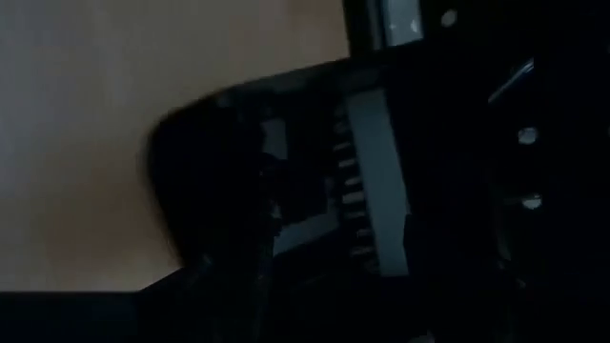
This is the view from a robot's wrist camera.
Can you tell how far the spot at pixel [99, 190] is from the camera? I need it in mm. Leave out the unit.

120

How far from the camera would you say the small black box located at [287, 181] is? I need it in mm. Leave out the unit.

129

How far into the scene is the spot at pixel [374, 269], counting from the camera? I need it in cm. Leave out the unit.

13.4

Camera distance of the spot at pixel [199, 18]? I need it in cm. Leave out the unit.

14.1

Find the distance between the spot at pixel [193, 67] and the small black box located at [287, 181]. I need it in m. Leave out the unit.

0.068

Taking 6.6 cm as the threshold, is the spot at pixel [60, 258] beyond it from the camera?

yes

